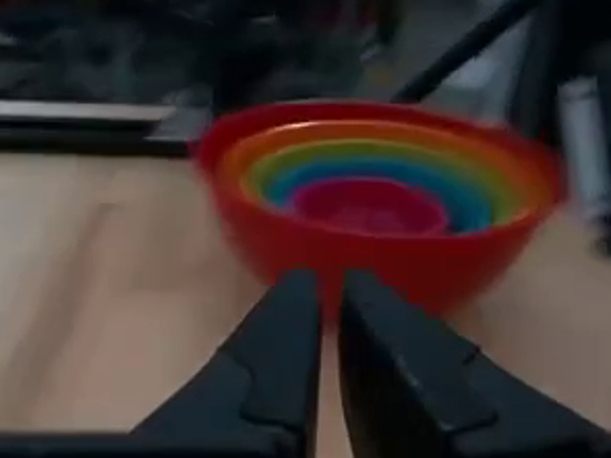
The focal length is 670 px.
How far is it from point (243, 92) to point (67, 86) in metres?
2.797

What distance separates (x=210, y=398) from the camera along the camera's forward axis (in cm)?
6.4

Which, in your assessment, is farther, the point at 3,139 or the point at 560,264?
the point at 3,139

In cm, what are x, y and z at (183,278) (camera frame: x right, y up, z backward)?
(-9.6, -3.9, -52.7)

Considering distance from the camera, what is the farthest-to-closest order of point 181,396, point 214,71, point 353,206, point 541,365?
point 214,71 → point 353,206 → point 541,365 → point 181,396

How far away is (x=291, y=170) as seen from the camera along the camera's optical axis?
1.781 ft

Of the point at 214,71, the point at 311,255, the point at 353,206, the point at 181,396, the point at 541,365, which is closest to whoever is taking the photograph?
the point at 181,396

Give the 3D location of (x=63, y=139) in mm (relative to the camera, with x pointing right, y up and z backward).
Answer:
(-275, 101, -744)

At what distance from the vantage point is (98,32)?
337.6cm

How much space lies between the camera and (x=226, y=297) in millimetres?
509

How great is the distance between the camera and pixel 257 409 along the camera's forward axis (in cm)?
6.3

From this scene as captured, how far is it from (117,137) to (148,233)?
211mm

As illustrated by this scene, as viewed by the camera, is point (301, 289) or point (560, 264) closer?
point (301, 289)

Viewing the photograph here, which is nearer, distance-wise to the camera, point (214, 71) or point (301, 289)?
point (301, 289)

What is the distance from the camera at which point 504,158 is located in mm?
518

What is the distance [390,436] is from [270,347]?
19 mm

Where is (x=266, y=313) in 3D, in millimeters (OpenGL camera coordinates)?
(-5, -11, -87)

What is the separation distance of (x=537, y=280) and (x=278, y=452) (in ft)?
1.823

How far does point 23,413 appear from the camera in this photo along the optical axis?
39.0 centimetres

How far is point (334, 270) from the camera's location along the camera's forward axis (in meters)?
0.397

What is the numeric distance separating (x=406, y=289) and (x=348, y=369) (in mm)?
305

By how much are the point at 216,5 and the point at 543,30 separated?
0.375 metres

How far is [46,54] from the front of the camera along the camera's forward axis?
3.429 meters
